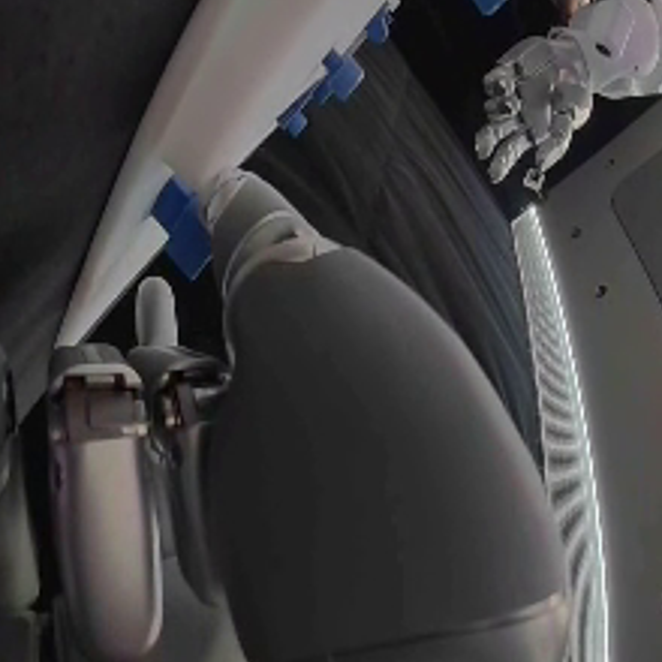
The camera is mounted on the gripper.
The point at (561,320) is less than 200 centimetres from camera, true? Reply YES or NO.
NO.
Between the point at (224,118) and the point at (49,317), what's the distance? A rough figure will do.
9 centimetres.
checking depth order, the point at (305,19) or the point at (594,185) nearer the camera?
The point at (305,19).
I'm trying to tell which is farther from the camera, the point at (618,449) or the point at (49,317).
The point at (618,449).
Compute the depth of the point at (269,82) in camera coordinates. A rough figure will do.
8 centimetres.
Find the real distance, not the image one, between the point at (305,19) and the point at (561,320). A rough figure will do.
277 centimetres.
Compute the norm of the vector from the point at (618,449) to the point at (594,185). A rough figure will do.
177 centimetres.
